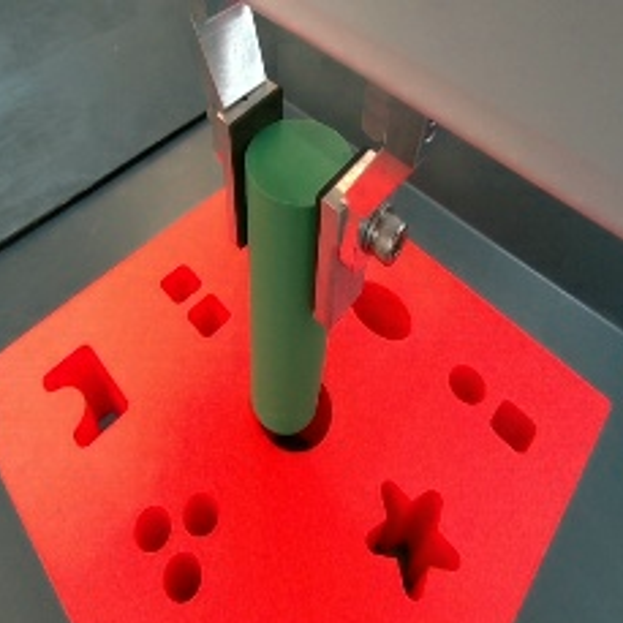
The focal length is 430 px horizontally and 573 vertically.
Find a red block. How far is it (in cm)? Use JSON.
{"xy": [186, 550], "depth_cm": 16.9}
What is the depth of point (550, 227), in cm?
30.0
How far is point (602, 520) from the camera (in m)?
0.228
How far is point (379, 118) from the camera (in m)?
0.108
